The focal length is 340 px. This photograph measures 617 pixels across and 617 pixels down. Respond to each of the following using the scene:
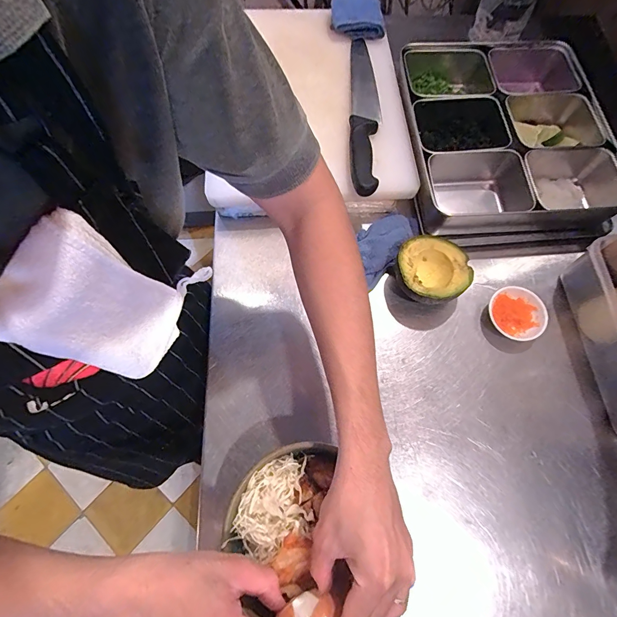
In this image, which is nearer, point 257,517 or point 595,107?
point 257,517

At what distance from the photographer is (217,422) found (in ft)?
1.345

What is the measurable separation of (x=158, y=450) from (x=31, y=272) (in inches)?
19.76

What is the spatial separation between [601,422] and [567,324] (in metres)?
0.130

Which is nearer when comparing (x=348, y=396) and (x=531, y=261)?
(x=348, y=396)

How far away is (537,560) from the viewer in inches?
13.81

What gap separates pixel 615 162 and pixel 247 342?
1.850 ft

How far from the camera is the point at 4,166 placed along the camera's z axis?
0.169 meters

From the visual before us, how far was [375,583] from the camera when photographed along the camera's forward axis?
223mm

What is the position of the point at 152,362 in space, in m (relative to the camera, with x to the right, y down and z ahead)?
(-0.130, 0.046, 0.288)

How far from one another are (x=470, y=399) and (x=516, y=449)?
0.243 feet

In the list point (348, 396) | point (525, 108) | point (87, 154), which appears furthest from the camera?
point (525, 108)

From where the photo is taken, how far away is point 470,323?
45.0 centimetres

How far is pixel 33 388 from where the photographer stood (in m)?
0.282

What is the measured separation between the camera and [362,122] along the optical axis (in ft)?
1.630

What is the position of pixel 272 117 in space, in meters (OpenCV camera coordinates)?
(-0.023, -0.127, 0.230)

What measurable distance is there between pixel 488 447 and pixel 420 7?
1.232 metres

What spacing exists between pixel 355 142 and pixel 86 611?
54.7 centimetres

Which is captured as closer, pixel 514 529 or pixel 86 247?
pixel 86 247

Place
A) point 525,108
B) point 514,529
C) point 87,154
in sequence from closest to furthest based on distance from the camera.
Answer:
point 87,154 < point 514,529 < point 525,108

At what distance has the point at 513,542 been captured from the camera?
1.173 ft

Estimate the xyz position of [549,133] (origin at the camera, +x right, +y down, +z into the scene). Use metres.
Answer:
(0.374, -0.271, 0.517)

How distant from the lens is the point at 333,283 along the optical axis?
27.4 cm
